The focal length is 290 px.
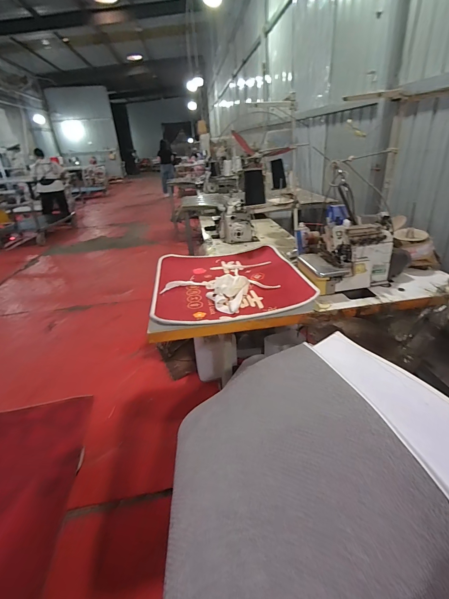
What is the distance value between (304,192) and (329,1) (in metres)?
1.637

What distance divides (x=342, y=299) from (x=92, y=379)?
1.550 metres

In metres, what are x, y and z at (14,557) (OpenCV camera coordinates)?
(-0.588, 0.722, 0.857)

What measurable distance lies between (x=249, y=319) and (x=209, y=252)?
0.707 meters

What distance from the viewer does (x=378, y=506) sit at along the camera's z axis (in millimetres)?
435

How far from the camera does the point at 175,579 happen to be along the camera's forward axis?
43.7cm

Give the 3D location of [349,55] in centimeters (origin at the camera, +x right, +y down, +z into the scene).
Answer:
(82.8, -161.7, 182.6)

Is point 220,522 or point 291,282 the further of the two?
point 291,282

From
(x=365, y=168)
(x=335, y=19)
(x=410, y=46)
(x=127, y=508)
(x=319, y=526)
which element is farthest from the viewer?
(x=335, y=19)

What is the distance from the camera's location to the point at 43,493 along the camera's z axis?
1006 mm

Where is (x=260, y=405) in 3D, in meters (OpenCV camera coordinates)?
(0.080, 0.234, 0.654)

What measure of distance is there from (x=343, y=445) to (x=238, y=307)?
55.3cm

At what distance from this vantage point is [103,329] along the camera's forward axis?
2.431 meters

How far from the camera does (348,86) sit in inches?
73.97

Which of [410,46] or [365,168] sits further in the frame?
[365,168]

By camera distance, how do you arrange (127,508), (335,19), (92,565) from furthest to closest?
(335,19) > (127,508) > (92,565)

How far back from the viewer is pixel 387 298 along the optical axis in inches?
40.39

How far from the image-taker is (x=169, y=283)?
116.1 cm

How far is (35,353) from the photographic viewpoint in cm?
214.9

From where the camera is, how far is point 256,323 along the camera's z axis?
964mm

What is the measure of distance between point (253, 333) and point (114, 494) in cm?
108.1

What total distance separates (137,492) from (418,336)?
4.301 ft

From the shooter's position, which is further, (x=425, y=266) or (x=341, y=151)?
(x=341, y=151)
